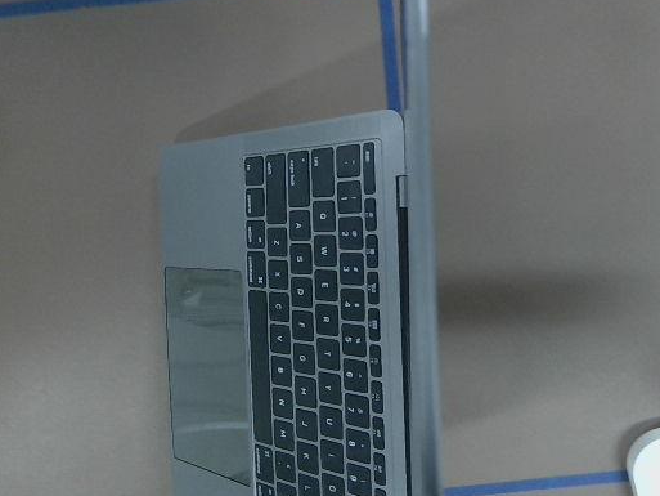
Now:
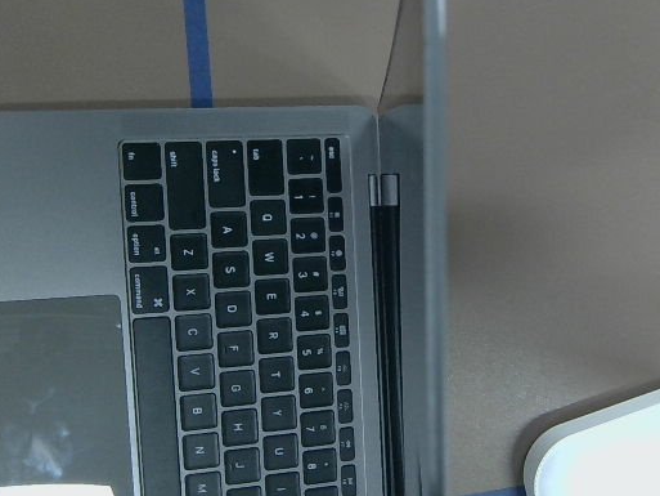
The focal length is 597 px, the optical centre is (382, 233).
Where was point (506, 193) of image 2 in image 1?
[614, 263]
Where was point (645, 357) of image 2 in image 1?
out of view
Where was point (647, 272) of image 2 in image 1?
out of view
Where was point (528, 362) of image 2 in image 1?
[631, 383]
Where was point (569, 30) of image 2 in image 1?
out of view
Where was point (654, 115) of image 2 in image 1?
out of view
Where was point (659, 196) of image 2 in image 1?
out of view
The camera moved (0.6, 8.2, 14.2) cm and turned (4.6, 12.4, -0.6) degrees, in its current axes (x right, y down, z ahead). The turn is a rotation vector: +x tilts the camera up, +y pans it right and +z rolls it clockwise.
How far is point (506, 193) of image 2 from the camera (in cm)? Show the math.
In image 1: (614, 263)
Lens distortion: small
With the camera's turn undone = (614, 263) rotated by (-4.6, -12.4, 0.6) degrees = (475, 310)
Shift in y = 310 - 193 = 117 px
Pixels from centre = 310 - 233 = 77 px
Depth = (focal length * move down - pixels from centre * move ahead) / shift = (597 * 8.2 - 77 * 14.2) / 117 = (4895.4 - 1093.4) / 117 = 3802 / 117 = 32.5 cm
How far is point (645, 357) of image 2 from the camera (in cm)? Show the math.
In image 1: out of view, so can't triangulate
Estimated depth ≈ 34.8 cm
